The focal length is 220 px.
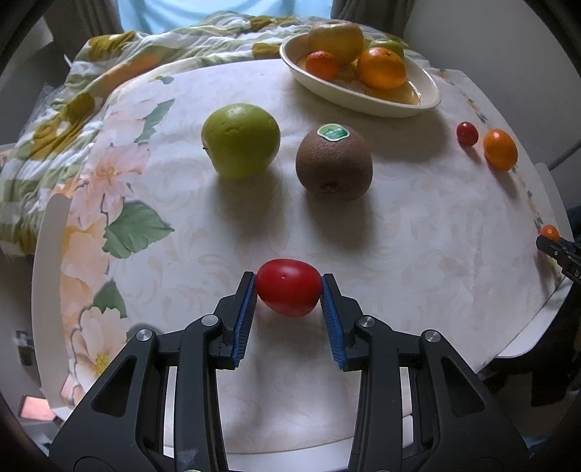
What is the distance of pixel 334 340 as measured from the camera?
0.07m

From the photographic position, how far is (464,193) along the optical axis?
170 millimetres

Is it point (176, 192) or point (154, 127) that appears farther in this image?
point (154, 127)

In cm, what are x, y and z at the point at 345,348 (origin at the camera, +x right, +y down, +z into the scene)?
(1.9, 4.2, 6.5)

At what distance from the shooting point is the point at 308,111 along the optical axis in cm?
19.7

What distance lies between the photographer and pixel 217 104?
199 mm

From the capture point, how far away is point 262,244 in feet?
0.47

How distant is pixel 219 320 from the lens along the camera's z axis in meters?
0.07

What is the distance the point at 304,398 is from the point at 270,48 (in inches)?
29.78

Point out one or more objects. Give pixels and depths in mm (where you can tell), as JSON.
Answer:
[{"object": "flowered tablecloth", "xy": [417, 232], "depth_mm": 151}, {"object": "small red tomato", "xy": [288, 296], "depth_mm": 98}, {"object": "cream oval bowl", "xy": [429, 97]}, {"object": "kiwi", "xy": [334, 163], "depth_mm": 127}, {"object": "flowered blanket", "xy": [108, 80]}, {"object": "green apple", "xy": [240, 139], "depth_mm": 125}]

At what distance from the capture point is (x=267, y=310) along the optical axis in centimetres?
12.7

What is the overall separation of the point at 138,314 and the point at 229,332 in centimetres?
9.9

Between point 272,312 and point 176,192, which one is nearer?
point 272,312

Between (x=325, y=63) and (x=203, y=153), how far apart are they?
15.4 centimetres

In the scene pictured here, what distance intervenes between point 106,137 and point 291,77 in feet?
0.76

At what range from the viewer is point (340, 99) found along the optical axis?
178 millimetres

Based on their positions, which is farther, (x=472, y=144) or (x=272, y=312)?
(x=472, y=144)

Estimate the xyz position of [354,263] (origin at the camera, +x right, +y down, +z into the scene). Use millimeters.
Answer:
(43, 27, 140)
